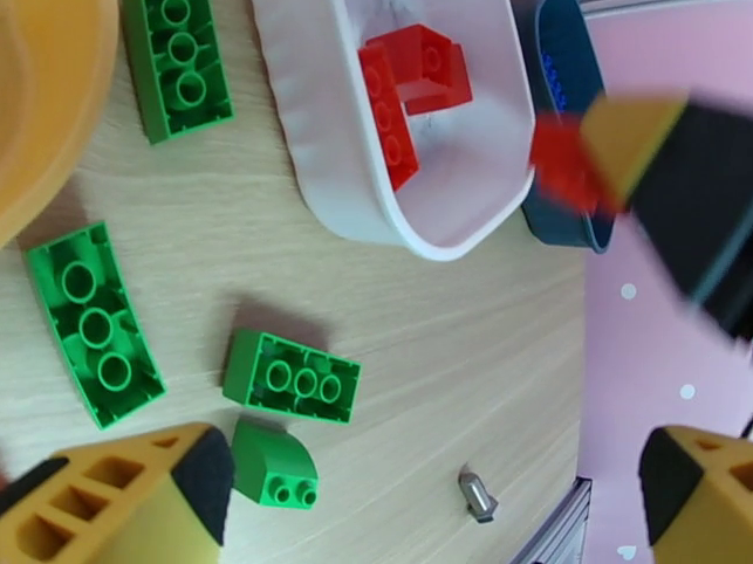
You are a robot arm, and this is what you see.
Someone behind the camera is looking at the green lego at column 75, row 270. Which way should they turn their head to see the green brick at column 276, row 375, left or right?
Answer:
right
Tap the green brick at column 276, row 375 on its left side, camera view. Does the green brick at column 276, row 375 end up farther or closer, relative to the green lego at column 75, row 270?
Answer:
farther
